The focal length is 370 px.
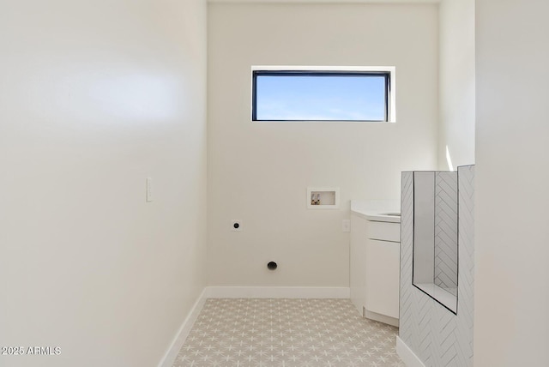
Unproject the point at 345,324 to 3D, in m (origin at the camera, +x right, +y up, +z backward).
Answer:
(0.54, -1.07, -2.79)

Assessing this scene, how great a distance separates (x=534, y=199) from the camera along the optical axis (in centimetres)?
86

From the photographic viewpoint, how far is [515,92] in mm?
936

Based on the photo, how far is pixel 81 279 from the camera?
113cm

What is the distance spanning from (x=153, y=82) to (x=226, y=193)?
1.72 meters

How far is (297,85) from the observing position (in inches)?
143

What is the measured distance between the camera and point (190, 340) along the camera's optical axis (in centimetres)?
248

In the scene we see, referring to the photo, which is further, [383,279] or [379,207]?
[379,207]

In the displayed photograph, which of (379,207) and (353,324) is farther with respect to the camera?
(379,207)

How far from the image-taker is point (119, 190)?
4.72 ft

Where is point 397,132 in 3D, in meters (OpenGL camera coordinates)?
(1.17, 0.49, -3.49)

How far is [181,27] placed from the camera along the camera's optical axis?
97.7 inches

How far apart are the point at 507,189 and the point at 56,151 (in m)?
1.21

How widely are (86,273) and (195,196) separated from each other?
1.80 m

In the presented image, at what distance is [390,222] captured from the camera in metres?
2.75

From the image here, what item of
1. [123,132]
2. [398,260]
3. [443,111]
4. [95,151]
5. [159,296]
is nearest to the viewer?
[95,151]

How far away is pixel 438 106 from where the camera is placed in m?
3.48

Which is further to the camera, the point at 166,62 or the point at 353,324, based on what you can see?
the point at 353,324

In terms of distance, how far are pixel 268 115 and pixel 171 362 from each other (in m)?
2.32

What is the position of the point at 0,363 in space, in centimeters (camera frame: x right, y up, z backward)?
(-60, -39, -80)

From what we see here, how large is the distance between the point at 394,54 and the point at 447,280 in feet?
7.50

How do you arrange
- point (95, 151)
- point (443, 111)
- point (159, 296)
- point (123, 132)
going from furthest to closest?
1. point (443, 111)
2. point (159, 296)
3. point (123, 132)
4. point (95, 151)

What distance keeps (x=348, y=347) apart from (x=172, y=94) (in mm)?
1970
